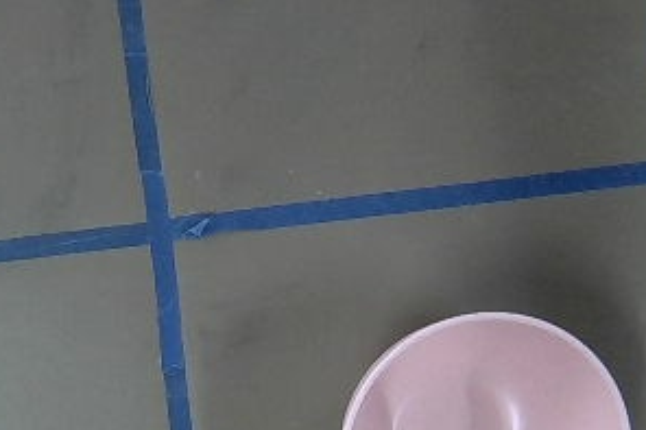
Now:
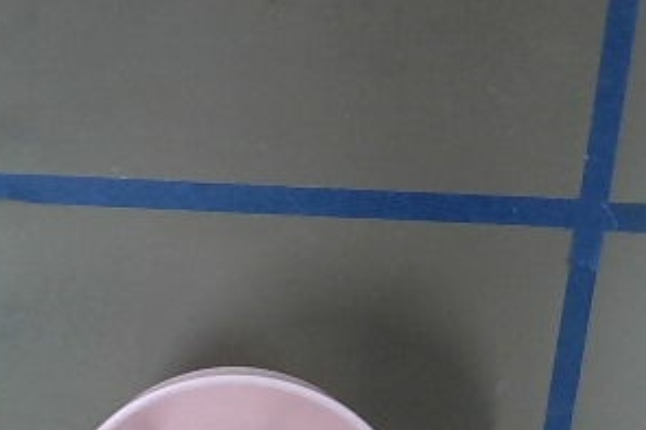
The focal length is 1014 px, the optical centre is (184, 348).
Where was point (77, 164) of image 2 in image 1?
[291, 194]
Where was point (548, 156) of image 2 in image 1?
[644, 129]
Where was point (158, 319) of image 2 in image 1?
[368, 306]
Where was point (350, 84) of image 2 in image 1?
[488, 99]
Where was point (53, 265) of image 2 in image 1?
[281, 276]
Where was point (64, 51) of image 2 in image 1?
[271, 110]
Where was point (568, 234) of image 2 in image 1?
out of view
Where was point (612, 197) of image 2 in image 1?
out of view
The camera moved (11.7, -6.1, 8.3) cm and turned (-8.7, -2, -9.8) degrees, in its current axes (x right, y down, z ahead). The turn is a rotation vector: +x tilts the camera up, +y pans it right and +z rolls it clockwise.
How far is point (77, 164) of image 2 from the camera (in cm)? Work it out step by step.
Same point in image 1: (291, 194)
Lens distortion: small
With the camera's turn undone = (291, 194) rotated by (8.7, 2, 9.8) degrees = (370, 56)
Disparity in x = 370 - 77 = 293 px
Pixels from centre = 370 - 184 = 186 px
Depth = (focal length × move right - pixels from centre × move ahead) / disparity = (1014 × 11.7 - 186 × 8.3) / 293 = (11863.8 - 1543.8) / 293 = 10320 / 293 = 35.2 cm
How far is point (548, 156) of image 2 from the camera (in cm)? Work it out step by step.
Same point in image 1: (644, 129)
Lens distortion: small
With the camera's turn undone = (644, 129) rotated by (8.7, 2, 9.8) degrees = (753, 48)
Disparity in x = 753 - 548 = 205 px
Pixels from centre = 753 - 184 = 569 px
Depth = (focal length × move right - pixels from centre × move ahead) / disparity = (1014 × 11.7 - 569 × 8.3) / 205 = (11863.8 - 4722.7) / 205 = 7141.1 / 205 = 34.8 cm
